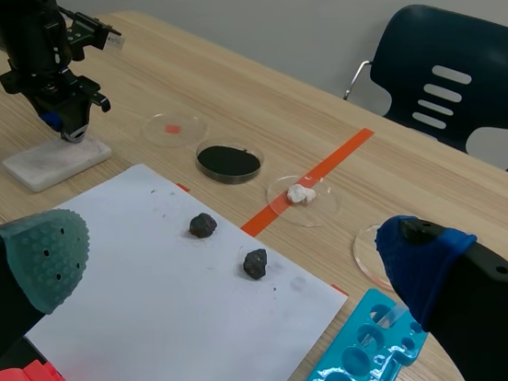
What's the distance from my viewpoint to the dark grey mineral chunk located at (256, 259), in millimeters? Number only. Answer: 351
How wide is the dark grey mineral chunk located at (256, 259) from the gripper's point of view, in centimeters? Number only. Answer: 2.3
